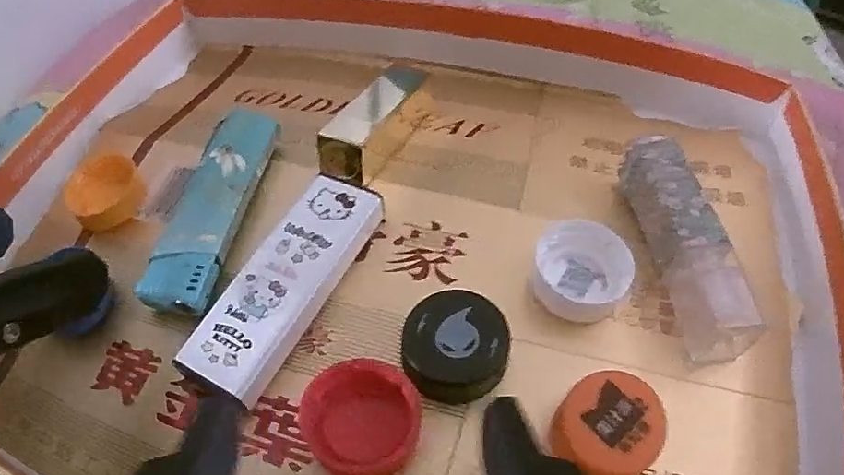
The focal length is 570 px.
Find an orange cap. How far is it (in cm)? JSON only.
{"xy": [607, 426], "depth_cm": 12.6}
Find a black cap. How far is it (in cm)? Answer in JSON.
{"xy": [454, 338], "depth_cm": 14.5}
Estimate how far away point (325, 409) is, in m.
0.142
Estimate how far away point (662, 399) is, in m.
0.141
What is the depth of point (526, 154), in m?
0.205
